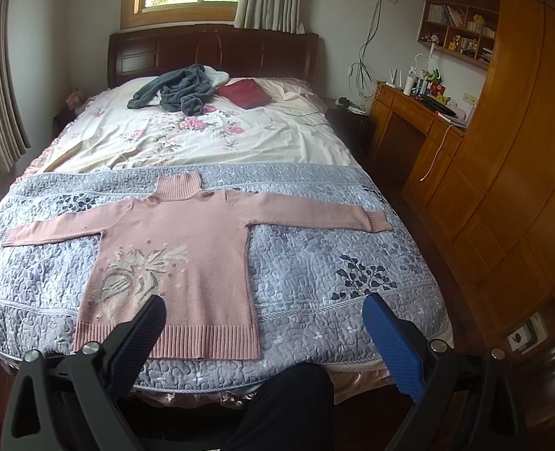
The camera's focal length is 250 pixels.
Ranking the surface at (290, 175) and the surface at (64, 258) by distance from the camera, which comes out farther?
the surface at (290, 175)

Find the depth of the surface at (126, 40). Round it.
131 centimeters

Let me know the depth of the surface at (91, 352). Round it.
6 centimeters

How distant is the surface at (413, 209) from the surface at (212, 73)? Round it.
192 centimeters

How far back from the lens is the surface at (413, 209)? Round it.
180 centimeters

